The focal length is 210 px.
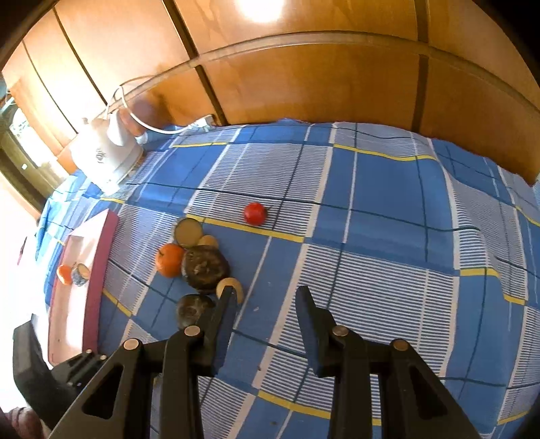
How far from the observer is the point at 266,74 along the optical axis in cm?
27.8

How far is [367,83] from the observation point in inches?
9.11

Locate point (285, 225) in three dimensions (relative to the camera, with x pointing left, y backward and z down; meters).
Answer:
(-0.022, -0.226, -0.011)

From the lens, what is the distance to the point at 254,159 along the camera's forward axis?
0.296 meters

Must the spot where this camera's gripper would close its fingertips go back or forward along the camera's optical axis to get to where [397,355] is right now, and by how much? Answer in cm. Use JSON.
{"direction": "back", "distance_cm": 7.1}

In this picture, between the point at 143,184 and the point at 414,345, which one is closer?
the point at 414,345

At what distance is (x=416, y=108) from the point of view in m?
0.224

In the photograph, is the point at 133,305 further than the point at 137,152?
No

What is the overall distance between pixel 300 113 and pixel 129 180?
1.282ft

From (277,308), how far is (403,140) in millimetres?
295

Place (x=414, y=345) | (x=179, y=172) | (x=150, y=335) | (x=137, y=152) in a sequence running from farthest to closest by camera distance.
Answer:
(x=137, y=152), (x=179, y=172), (x=150, y=335), (x=414, y=345)

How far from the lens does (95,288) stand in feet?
0.744

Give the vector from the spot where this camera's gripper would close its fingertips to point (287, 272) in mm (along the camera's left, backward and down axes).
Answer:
(-20, -70, -1)

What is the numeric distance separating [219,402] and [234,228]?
0.628 ft

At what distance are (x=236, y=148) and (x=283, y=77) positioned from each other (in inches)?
5.98

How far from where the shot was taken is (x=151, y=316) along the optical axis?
0.206 meters

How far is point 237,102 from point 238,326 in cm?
38.8

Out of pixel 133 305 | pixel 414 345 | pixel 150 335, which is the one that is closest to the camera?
pixel 414 345

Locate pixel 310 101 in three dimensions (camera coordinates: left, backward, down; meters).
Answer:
(-0.078, -0.302, -0.234)

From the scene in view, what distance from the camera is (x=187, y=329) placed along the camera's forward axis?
0.075 metres

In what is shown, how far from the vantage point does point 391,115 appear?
0.853 ft

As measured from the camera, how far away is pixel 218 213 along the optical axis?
10.25 inches

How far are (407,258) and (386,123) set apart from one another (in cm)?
25.3

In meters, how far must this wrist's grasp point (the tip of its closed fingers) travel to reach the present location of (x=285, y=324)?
0.064

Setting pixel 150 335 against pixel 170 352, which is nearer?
pixel 170 352

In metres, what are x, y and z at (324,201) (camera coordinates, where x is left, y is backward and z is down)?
(-0.067, -0.229, -0.040)

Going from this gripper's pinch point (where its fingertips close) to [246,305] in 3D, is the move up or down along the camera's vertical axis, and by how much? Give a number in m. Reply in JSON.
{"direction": "down", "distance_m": 0.030}
